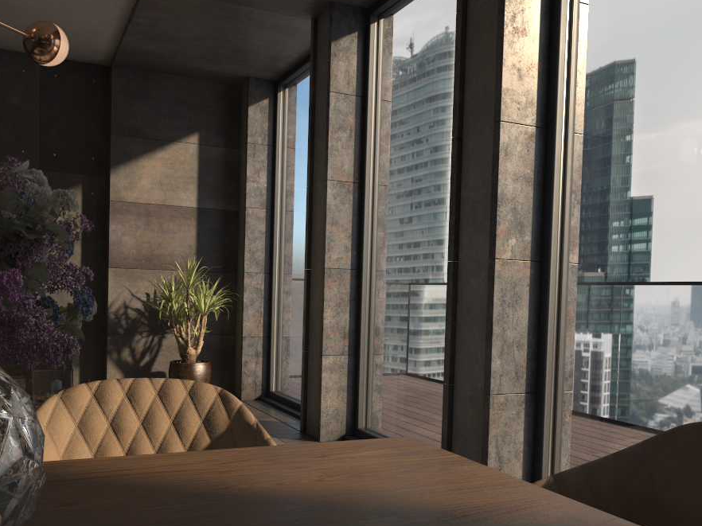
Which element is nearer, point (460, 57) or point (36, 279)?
point (36, 279)

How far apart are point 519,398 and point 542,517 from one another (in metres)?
2.41

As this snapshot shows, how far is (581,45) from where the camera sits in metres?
3.13

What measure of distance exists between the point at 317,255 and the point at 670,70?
2.84 meters

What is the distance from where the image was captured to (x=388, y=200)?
4.67 meters

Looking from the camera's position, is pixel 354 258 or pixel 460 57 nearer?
pixel 460 57

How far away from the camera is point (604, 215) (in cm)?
294

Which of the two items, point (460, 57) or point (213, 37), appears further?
point (213, 37)

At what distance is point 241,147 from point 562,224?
433 cm

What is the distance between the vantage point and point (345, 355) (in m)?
4.89

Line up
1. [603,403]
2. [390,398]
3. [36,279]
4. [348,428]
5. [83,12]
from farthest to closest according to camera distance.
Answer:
[83,12] → [348,428] → [390,398] → [603,403] → [36,279]

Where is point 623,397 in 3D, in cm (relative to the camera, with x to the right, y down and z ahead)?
(109, 54, 277)

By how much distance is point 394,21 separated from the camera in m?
4.72

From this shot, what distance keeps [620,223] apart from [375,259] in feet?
7.09

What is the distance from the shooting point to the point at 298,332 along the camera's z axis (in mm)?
6070

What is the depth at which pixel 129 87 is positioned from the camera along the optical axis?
21.3ft

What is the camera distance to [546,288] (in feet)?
10.4

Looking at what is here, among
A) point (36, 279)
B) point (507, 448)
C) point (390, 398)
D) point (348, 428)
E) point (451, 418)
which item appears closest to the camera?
point (36, 279)

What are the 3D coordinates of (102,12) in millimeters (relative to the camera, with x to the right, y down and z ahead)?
(-1839, -1845, 5371)

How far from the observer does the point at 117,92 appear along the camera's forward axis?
646cm

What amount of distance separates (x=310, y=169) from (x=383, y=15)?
3.76 ft

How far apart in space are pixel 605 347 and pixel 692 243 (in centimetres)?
57

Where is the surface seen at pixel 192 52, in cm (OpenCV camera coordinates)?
(-133, -175, 605)
